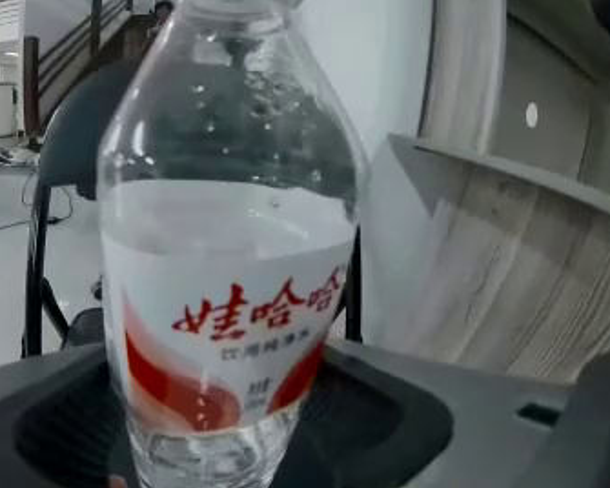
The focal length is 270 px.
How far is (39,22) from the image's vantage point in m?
1.575

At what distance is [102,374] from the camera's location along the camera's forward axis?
6.1cm

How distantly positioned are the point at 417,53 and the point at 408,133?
127 millimetres

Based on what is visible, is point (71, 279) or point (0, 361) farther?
point (71, 279)

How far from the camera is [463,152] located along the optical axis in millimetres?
300

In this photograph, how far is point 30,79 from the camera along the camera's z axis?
1.683 metres

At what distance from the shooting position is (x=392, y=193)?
1.566ft

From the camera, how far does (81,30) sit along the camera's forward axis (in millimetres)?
2361

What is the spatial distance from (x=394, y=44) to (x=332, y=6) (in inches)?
11.51

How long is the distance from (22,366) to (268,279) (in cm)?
6.5

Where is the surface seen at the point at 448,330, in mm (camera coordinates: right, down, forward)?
(215, 127, 409)

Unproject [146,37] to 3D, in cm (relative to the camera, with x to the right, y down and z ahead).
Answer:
(-180.1, -260.5, 244.5)

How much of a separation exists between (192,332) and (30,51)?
151.81 inches

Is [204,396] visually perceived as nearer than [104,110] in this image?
Yes

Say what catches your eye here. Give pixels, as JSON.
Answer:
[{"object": "clear water bottle", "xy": [228, 206]}]

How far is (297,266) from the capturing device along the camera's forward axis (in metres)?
0.052

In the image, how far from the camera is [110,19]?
9.686ft
